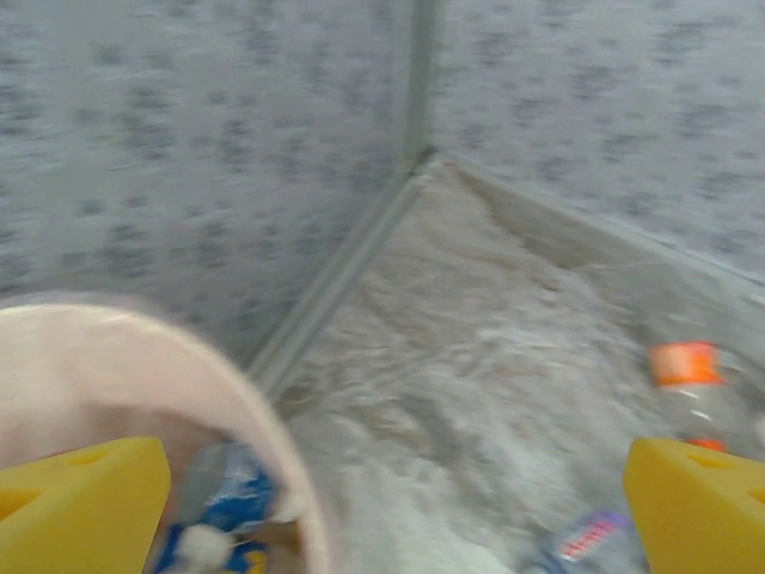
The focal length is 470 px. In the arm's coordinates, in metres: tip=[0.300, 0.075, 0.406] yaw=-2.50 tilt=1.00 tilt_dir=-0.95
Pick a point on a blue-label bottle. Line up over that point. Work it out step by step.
Blue-label bottle: pixel (233, 490)
Where the gripper would land: (385, 553)
Gap right in the picture ≈ -0.106 m
Gap up in the picture ≈ 0.032 m
Picture right, in the arm's axes = (cos(yaw), sin(yaw)) = (cos(-2.50), sin(-2.50)) = (-0.801, -0.598)
Picture up, in the arm's axes = (-sin(yaw), cos(yaw)) = (0.598, -0.801)
Move = gap right · picture right + gap up · picture up = -0.106 · (-0.801, -0.598) + 0.032 · (0.598, -0.801) = (0.104, 0.038) m
New position = tip + move = (0.300, 0.075) + (0.104, 0.038) = (0.404, 0.113) m
Distance to move = √(0.104² + 0.038²) = 0.111 m
Lined up before the move (within 0.02 m)? 0.111 ≥ 0.02, so no
